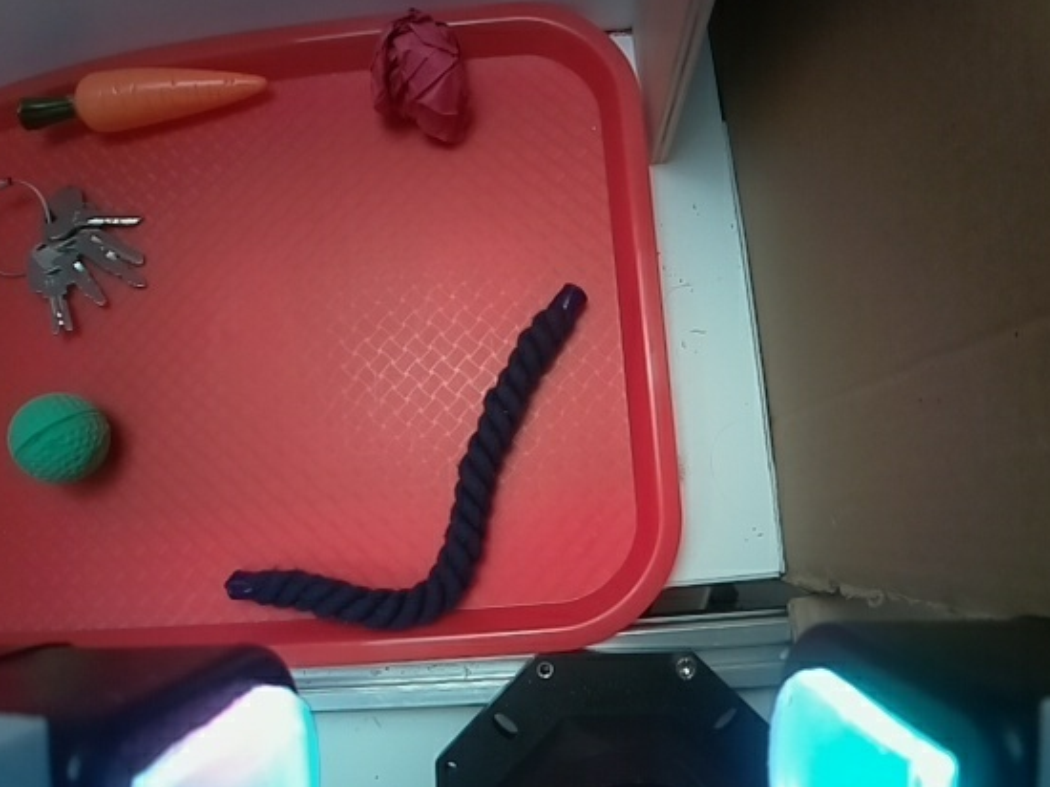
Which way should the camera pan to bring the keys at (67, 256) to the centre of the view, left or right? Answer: Left
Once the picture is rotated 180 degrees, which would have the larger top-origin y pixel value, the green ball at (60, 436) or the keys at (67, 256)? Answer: The keys
